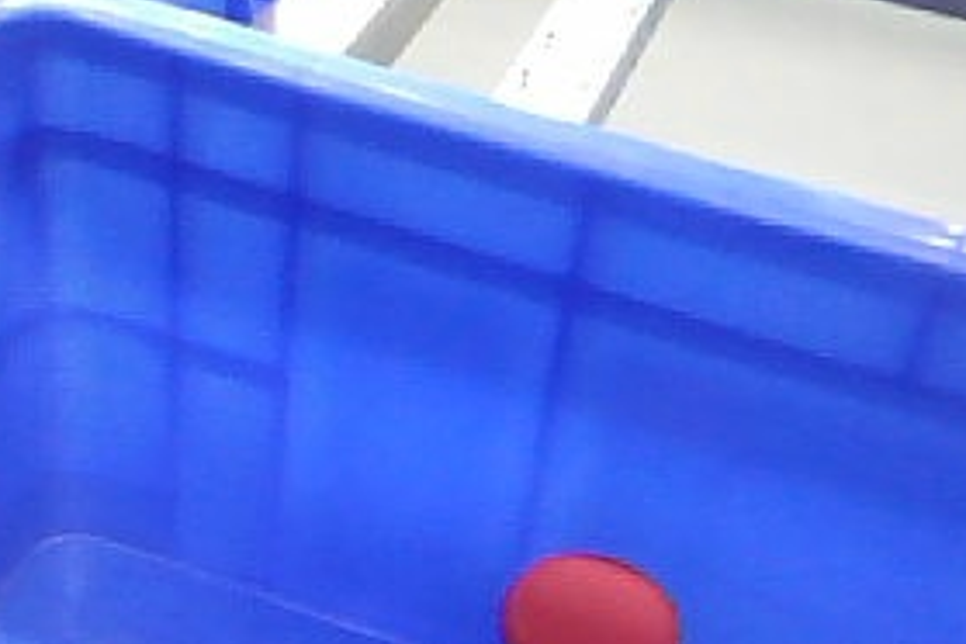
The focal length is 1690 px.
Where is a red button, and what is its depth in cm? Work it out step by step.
Pixel: (590, 624)
Endpoints: (503, 630), (676, 630)
Apparent span = 676 - 503 = 173 px
Real span ≈ 3.6 cm
Depth = focal length × real span / apparent span = 1690 × 3.6 / 173 = 35.2 cm
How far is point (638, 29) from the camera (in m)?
0.747
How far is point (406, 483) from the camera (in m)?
0.398
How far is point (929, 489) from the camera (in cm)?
34.5
